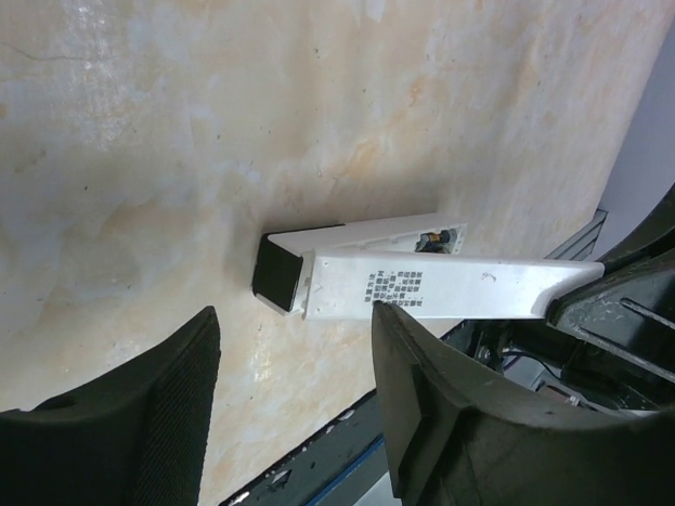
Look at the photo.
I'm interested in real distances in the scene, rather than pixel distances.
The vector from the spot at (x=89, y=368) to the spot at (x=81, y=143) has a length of 7.7 cm.
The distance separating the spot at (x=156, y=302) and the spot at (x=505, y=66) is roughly 25.2 cm.
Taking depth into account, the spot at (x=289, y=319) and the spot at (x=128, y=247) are 10.0 cm apart.
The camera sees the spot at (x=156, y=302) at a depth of 16.3 cm.
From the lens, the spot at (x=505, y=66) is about 29.7 cm away.
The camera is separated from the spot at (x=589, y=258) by 77.2 cm.
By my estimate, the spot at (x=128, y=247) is 14.6 cm from the camera.
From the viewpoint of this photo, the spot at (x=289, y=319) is 22.9 cm away.
